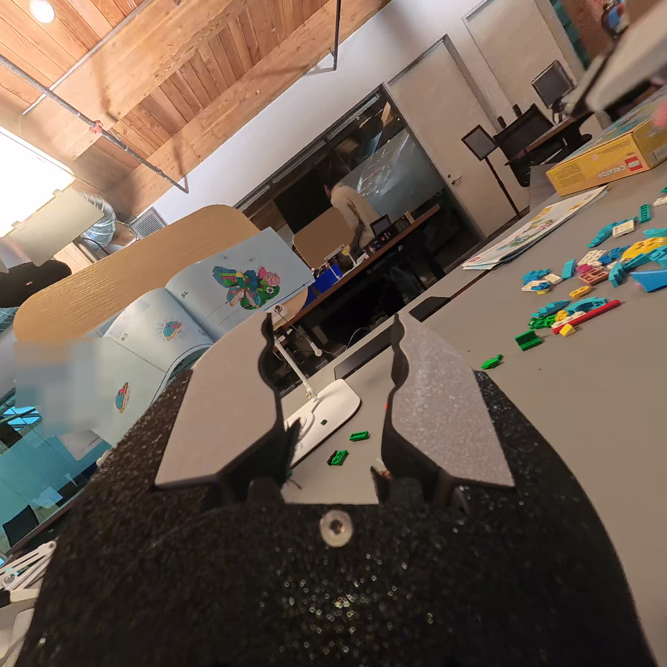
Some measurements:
true distance the spot at pixel column 504, row 634 to the spot at pixel column 326, row 427:
33.9 centimetres
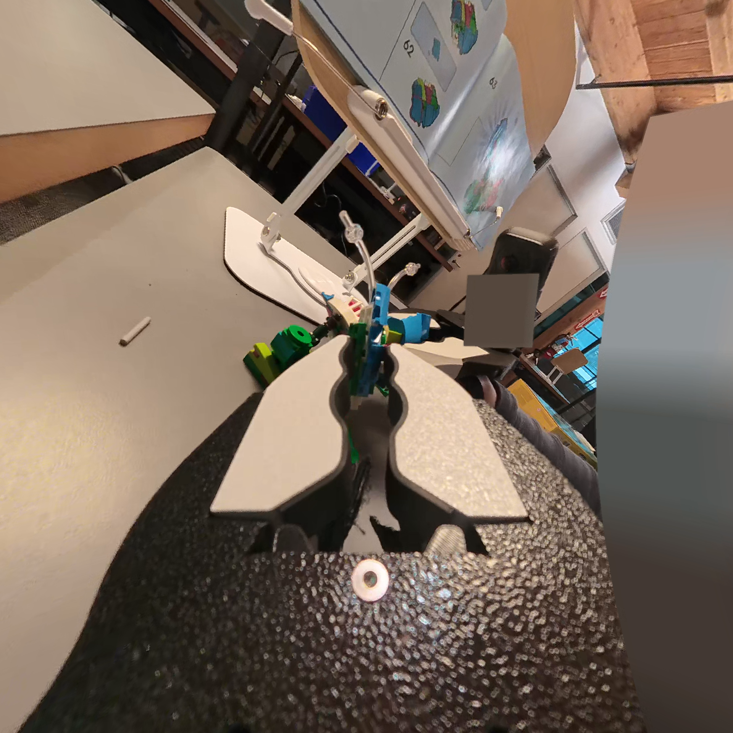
true distance the spot at pixel column 362, row 175 to the spot at pixel column 263, row 214:
121.2 centimetres
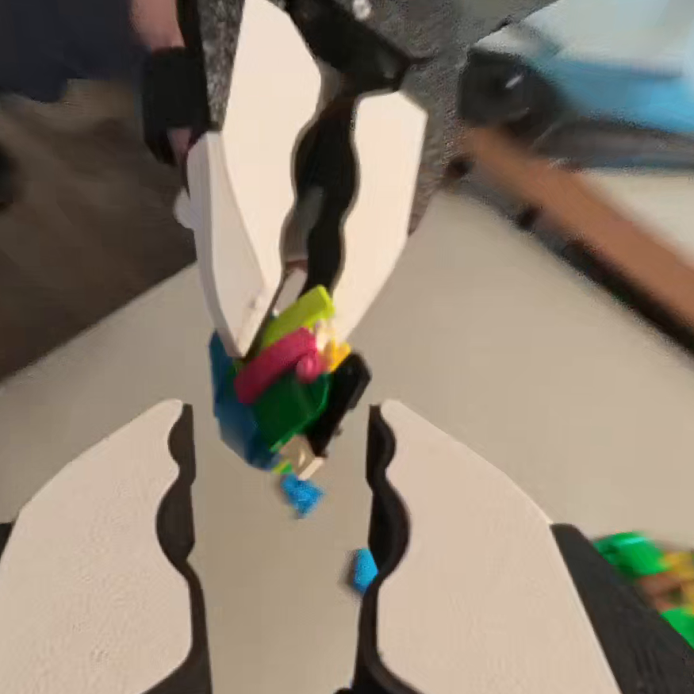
true distance the spot at pixel column 546, row 139 to the spot at pixel column 639, row 149:
7.4 centimetres
